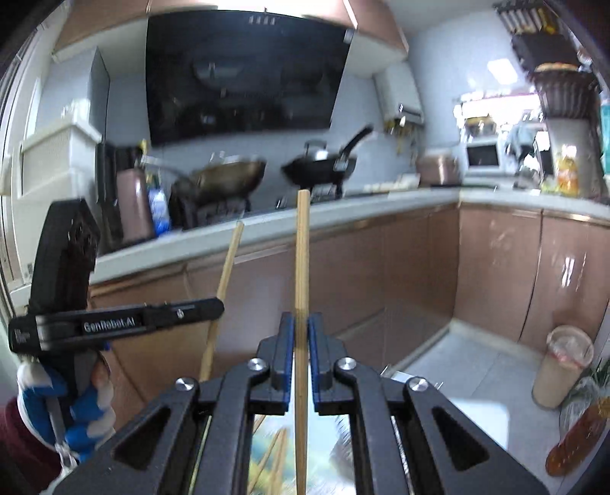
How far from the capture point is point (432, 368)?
0.91 metres

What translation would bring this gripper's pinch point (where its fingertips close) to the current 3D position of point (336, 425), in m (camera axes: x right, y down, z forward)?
(0.061, 0.267, 0.207)

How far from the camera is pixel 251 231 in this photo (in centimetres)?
50.6

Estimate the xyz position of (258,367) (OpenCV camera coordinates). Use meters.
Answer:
(-0.016, 0.041, 0.079)

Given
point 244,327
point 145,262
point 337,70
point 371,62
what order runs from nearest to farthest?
point 145,262, point 244,327, point 337,70, point 371,62

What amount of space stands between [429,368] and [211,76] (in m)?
1.60

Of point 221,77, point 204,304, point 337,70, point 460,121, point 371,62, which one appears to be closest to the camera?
point 204,304

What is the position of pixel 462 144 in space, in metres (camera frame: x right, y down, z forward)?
(1.100, -0.767, 1.185)

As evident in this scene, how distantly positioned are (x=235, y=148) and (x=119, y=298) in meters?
0.83

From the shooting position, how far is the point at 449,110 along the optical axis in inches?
46.30

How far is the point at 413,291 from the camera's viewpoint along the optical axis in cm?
84.1

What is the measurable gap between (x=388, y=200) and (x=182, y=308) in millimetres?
668

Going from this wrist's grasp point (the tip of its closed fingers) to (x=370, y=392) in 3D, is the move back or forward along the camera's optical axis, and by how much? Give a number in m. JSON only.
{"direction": "back", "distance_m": 0.064}

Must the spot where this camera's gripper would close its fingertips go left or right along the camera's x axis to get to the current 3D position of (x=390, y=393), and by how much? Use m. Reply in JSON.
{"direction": "right", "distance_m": 0.030}

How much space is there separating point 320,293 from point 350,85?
1333 millimetres

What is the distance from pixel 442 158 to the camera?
117.7 centimetres

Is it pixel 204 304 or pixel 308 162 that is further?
pixel 308 162

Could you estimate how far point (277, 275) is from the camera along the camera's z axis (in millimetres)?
565

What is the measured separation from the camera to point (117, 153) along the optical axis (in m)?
0.37

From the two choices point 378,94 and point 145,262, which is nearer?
point 145,262

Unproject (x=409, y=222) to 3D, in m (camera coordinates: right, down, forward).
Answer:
(0.380, -0.121, 0.759)

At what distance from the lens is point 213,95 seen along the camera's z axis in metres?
0.73

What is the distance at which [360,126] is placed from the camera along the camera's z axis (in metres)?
1.26

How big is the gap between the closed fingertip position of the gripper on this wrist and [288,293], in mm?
464

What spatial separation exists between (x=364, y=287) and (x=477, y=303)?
762 millimetres

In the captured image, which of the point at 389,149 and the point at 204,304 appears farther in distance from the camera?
the point at 389,149

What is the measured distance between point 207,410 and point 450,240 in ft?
3.74
